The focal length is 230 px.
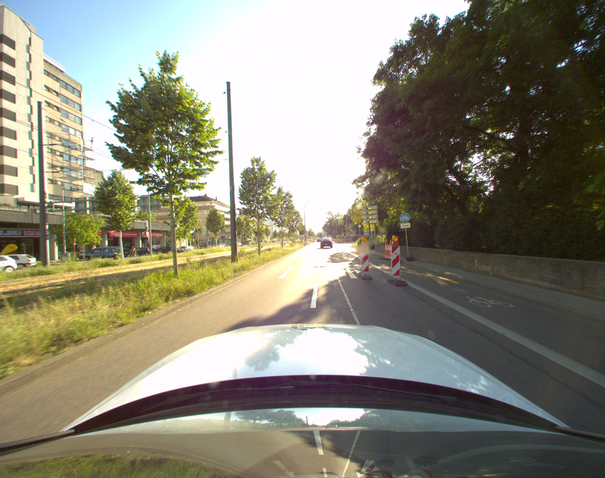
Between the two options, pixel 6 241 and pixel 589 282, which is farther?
pixel 6 241

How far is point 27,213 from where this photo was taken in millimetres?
27255

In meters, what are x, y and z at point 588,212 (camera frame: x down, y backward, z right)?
(-0.67, -6.20, 7.71)

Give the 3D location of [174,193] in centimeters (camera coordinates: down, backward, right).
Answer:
(-136, -704, -410)

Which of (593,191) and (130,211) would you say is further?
(130,211)

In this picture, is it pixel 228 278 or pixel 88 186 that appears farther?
pixel 88 186

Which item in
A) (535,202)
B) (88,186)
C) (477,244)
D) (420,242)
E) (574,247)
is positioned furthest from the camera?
(88,186)

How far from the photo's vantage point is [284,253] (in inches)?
843

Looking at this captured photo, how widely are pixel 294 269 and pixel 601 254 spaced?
406 inches

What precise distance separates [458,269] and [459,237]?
2459 mm

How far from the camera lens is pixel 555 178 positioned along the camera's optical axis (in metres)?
6.74

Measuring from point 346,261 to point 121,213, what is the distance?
16.8 metres

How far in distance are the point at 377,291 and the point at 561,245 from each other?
586 centimetres

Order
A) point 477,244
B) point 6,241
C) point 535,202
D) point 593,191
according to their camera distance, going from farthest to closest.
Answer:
point 6,241, point 477,244, point 535,202, point 593,191

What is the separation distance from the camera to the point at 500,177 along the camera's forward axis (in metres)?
8.65

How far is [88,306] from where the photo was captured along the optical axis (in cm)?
481

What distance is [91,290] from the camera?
703 centimetres

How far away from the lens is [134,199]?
1808 cm

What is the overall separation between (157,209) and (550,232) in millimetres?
30576

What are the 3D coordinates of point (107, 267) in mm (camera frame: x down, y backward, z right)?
(1953, -15229, -13439)

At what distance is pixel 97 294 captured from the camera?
6.19 meters

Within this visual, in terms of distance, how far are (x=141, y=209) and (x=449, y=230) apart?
2949 centimetres

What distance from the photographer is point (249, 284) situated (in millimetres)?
7851
